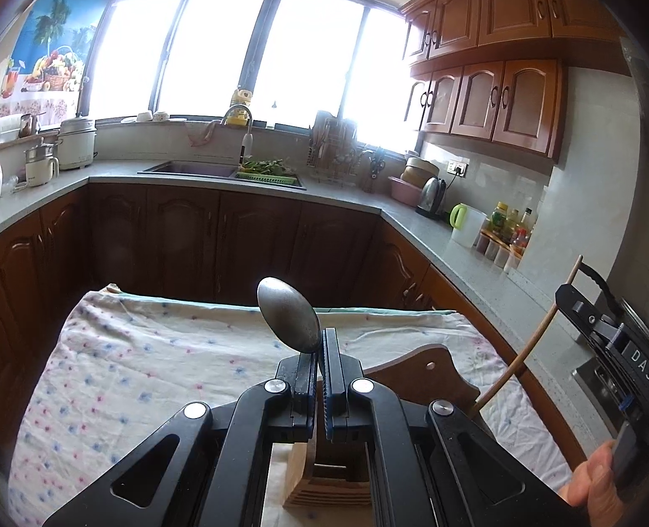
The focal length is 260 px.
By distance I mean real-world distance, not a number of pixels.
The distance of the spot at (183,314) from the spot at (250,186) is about 0.761 m.
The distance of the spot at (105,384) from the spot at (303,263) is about 1.042 m.
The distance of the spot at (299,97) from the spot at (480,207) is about 1.309 m.
